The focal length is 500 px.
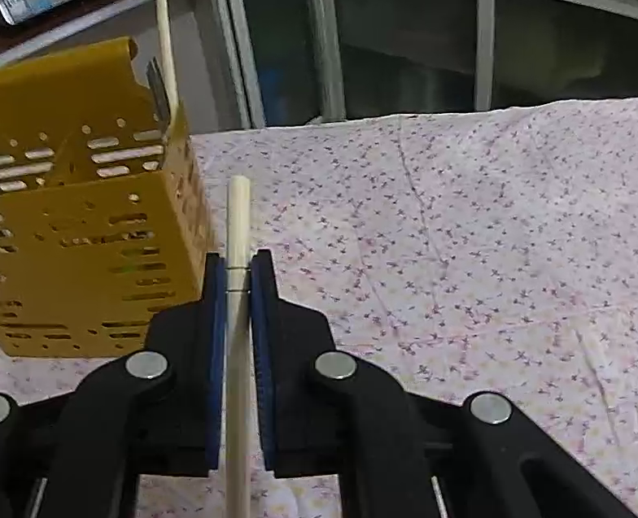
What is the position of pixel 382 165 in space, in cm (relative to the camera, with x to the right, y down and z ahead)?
(5.2, -7.3, 39.8)

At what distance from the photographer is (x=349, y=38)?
132.3 cm

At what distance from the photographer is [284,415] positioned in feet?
0.264

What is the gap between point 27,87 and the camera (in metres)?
0.237

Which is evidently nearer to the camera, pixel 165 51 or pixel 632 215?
pixel 165 51

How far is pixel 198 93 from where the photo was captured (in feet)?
4.000

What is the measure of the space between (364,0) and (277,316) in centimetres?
130.5

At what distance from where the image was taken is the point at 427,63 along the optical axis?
1221 millimetres

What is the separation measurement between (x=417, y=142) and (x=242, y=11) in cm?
91.2

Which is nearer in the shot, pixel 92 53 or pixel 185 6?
pixel 92 53

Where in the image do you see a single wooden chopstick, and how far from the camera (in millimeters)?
[238,407], 119 millimeters

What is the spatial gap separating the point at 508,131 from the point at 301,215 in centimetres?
20.1

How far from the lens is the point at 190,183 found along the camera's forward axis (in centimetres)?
26.0

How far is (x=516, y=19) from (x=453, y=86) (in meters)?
0.287

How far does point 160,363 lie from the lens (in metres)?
0.082

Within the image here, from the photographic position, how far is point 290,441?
76 mm

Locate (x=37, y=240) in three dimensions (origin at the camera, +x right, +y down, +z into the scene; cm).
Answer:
(-13.7, -0.4, 22.0)
